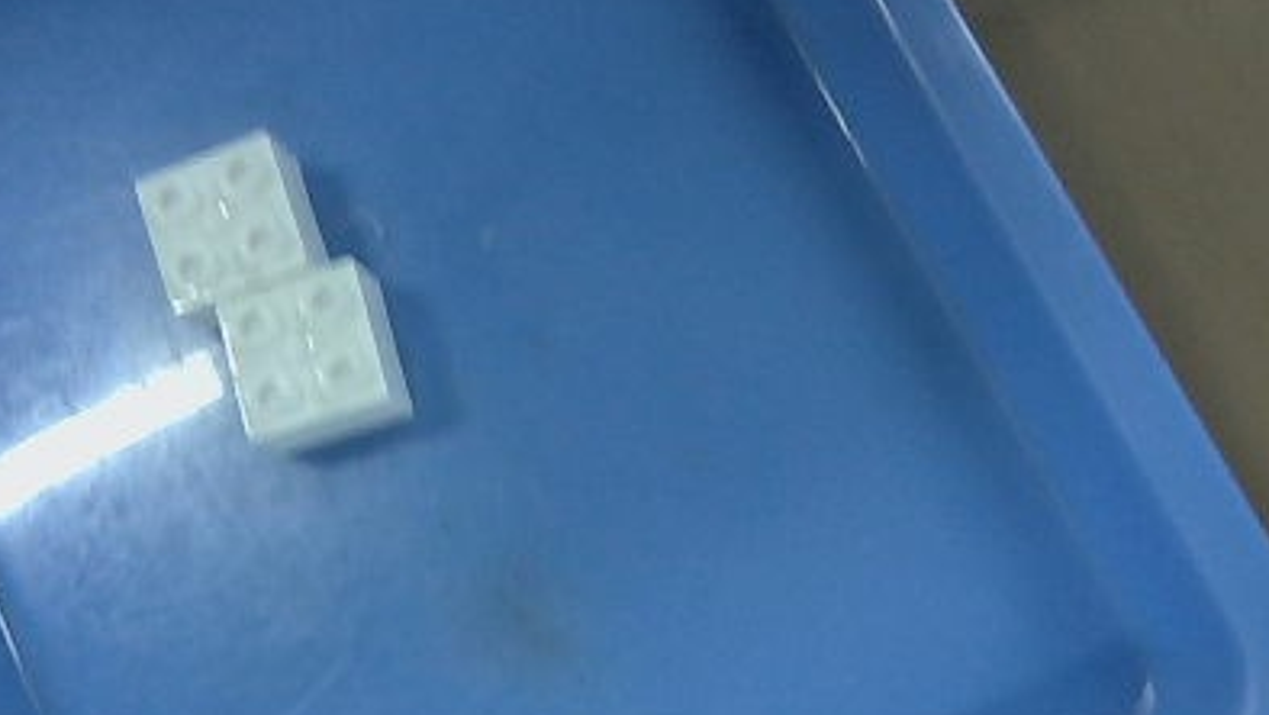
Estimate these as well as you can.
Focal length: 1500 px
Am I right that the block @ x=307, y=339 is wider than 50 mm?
Nope.

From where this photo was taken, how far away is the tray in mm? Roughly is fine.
312 mm.

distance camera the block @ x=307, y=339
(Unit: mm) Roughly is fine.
316 mm.

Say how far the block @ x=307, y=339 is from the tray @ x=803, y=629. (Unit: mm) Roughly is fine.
121 mm.

